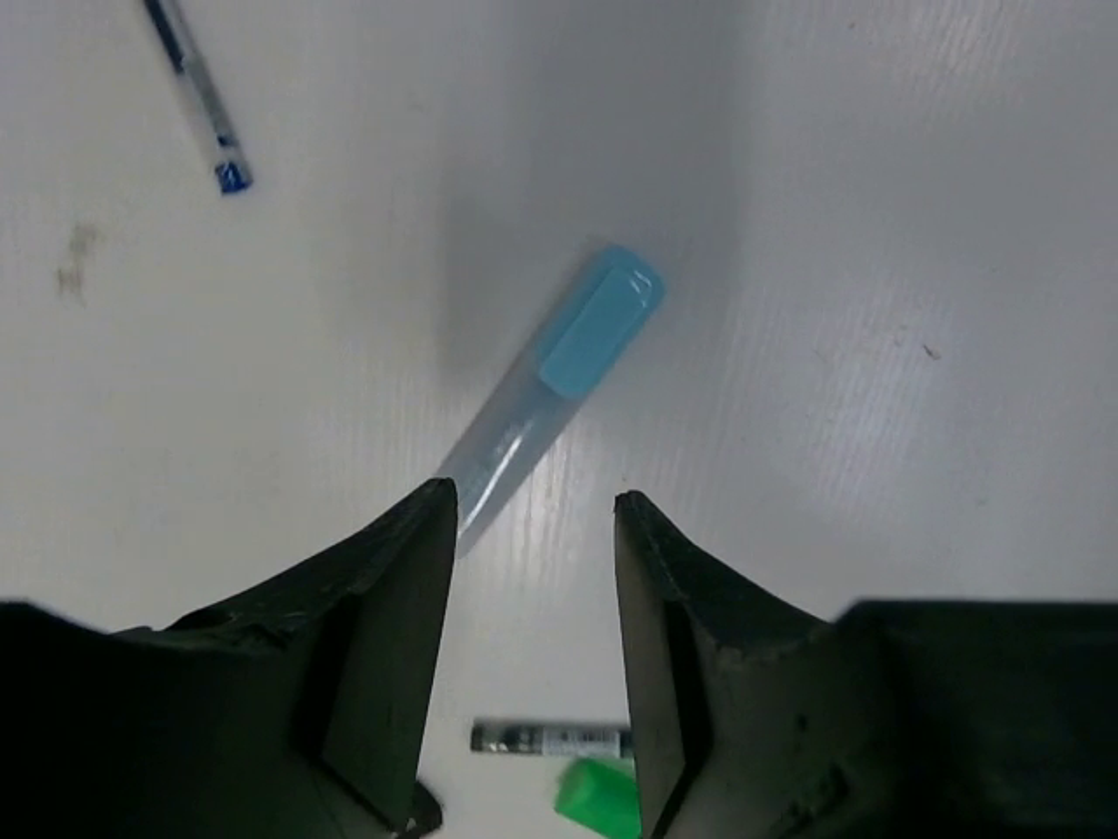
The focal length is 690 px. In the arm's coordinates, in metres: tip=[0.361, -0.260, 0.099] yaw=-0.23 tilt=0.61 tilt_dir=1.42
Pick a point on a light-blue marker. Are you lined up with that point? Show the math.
Light-blue marker: at (563, 364)
Going straight down, the gripper lands at: (555, 412)
Gap right in the picture ≈ 0.003 m
Gap up in the picture ≈ 0.018 m
Picture right, in the arm's axes = (cos(yaw), sin(yaw)) = (cos(-0.23), sin(-0.23)) = (0.974, -0.228)
Picture up, in the arm's axes = (-sin(yaw), cos(yaw)) = (0.228, 0.974)
Move = gap right × picture right + gap up × picture up = 0.003 × (0.974, -0.228) + 0.018 × (0.228, 0.974) = (0.007, 0.017) m
New position = tip + move = (0.361, -0.260) + (0.007, 0.017) = (0.368, -0.243) m
Length of the move = √(0.007² + 0.017²) = 0.018 m
Lined up (within 0.02 m)? 0.018 < 0.02, so yes
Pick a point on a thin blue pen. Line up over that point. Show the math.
Thin blue pen: at (200, 98)
Going straight down, the gripper lands at: (555, 412)
Gap right in the picture ≈ -0.105 m
Gap up in the picture ≈ 0.094 m
Picture right, in the arm's axes = (cos(yaw), sin(yaw)) = (cos(-0.23), sin(-0.23)) = (0.974, -0.228)
Picture up, in the arm's axes = (-sin(yaw), cos(yaw)) = (0.228, 0.974)
Move = gap right × picture right + gap up × picture up = -0.105 × (0.974, -0.228) + 0.094 × (0.228, 0.974) = (-0.081, 0.115) m
New position = tip + move = (0.361, -0.260) + (-0.081, 0.115) = (0.280, -0.145) m
Length of the move = √((-0.081)² + 0.115²) = 0.141 m
Lined up before moving (within 0.02 m)? 0.141 ≥ 0.02, so no
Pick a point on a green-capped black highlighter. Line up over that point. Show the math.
Green-capped black highlighter: at (579, 769)
Going straight down, the gripper lands at: (555, 412)
Gap right in the picture ≈ 0.009 m
Gap up in the picture ≈ -0.146 m
Picture right, in the arm's axes = (cos(yaw), sin(yaw)) = (cos(-0.23), sin(-0.23)) = (0.974, -0.228)
Picture up, in the arm's axes = (-sin(yaw), cos(yaw)) = (0.228, 0.974)
Move = gap right × picture right + gap up × picture up = 0.009 × (0.974, -0.228) + (-0.146) × (0.228, 0.974) = (-0.025, -0.144) m
New position = tip + move = (0.361, -0.260) + (-0.025, -0.144) = (0.336, -0.404) m
Length of the move = √((-0.025)² + (-0.144)²) = 0.146 m
Lined up before moving (within 0.02 m)? 0.146 ≥ 0.02, so no
